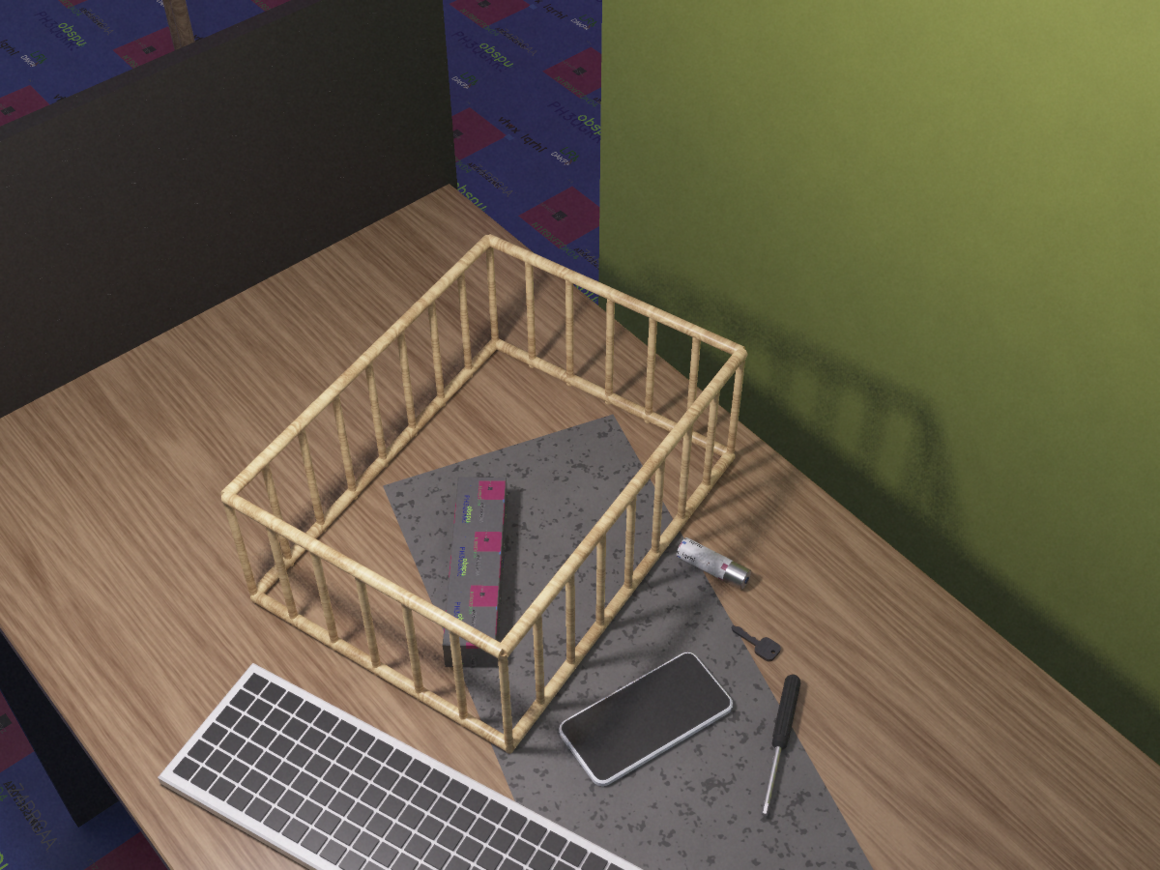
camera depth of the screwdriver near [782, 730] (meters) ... 1.29
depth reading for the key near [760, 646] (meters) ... 1.35
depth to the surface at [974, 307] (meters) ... 1.56
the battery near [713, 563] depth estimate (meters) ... 1.40
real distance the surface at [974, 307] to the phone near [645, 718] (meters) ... 0.58
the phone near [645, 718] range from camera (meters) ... 1.30
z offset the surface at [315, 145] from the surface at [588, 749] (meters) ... 0.32
